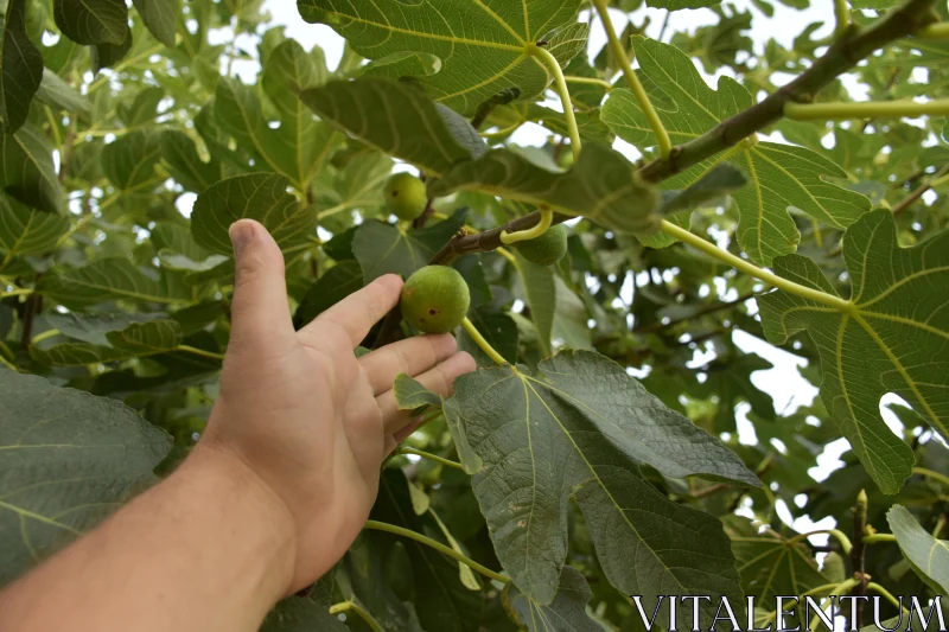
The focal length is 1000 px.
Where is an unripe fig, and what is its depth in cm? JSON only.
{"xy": [435, 299], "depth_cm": 60.1}
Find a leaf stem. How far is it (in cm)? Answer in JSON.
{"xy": [753, 269], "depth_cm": 52.9}
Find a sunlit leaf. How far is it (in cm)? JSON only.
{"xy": [597, 470], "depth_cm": 56.1}
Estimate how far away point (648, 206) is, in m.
0.40
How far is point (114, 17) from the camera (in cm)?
62.7
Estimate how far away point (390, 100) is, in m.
0.40
